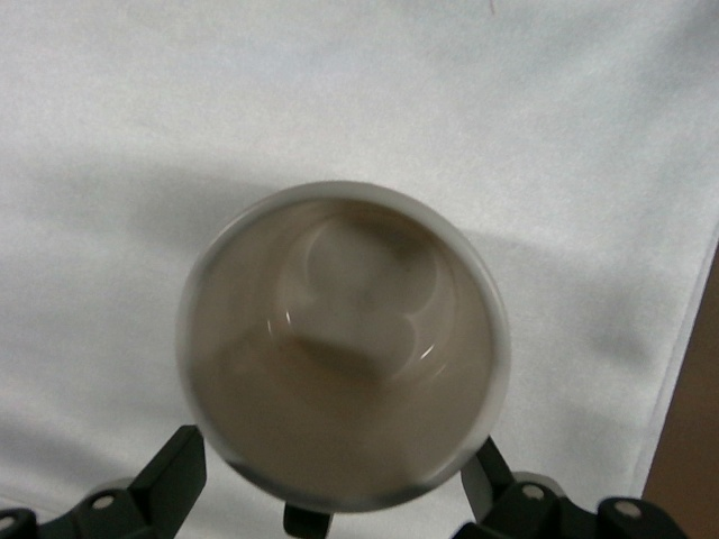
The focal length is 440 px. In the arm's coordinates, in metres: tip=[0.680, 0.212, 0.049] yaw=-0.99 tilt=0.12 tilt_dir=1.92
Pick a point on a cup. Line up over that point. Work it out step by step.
Cup: at (343, 334)
Spot straight below the gripper: (333, 429)
Error right in the image ≈ 0.000 m
Error up in the image ≈ 0.029 m
Image right, in the arm's axes = (cos(yaw), sin(yaw)) = (cos(-0.99), sin(-0.99)) = (0.549, -0.836)
Image up, in the arm's axes = (-sin(yaw), cos(yaw)) = (0.836, 0.549)
Move = error right × image right + error up × image up = 0.000 × (0.549, -0.836) + 0.029 × (0.836, 0.549) = (0.024, 0.016) m
Target = tip + move = (0.680, 0.212) + (0.024, 0.016) = (0.704, 0.228) m
Distance to move = √(0.024² + 0.016²) = 0.029 m
Lined up before moving (within 0.02 m)? 0.029 ≥ 0.02, so no
